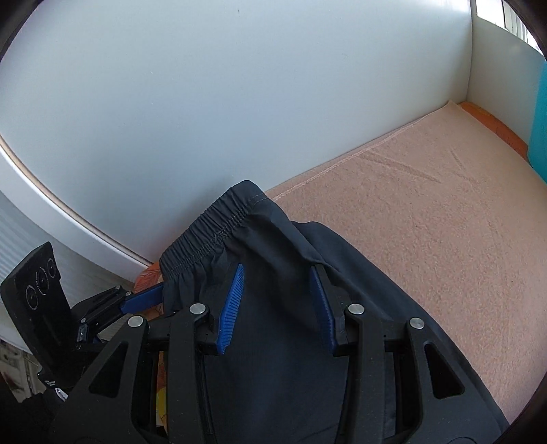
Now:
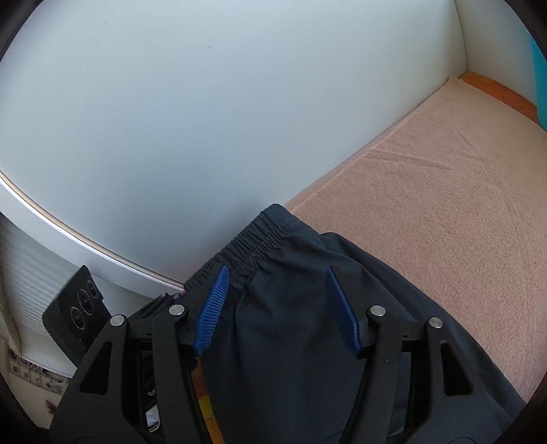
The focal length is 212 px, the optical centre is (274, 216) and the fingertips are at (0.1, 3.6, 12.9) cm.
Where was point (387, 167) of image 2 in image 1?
[380, 170]
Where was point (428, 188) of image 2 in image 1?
[418, 196]
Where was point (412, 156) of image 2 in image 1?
[405, 164]
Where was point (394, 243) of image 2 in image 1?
[381, 243]
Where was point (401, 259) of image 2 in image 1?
[388, 259]
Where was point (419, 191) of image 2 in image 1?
[409, 197]
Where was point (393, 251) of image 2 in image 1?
[380, 251]
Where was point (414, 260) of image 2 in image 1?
[401, 262]
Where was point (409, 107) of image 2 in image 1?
[405, 120]
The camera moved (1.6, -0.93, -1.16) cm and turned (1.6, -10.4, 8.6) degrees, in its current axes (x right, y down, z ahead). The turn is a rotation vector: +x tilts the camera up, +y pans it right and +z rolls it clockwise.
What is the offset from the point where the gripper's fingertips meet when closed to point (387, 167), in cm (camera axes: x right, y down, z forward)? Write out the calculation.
Same point in image 1: (380, 170)
Lens distortion: too large to triangulate
Depth by eye: about 15.6 cm
Right of the camera: about 9.5 cm
Down from the camera: about -4.1 cm
From the fingertips = (right, down, depth) - fingertips = (9.5, -4.1, 15.6) - (0.1, 3.6, 12.9) = (9.4, -7.7, 2.7) cm
Between the fingers? no
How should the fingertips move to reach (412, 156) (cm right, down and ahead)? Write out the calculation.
Same point in image 1: (405, 164)
Lens distortion: too large to triangulate
Depth by eye: about 14.7 cm
Right of the camera: about 11.8 cm
Down from the camera: about -5.1 cm
From the fingertips = (right, down, depth) - fingertips = (11.8, -5.1, 14.7) - (0.1, 3.6, 12.9) = (11.7, -8.7, 1.8) cm
Between the fingers? no
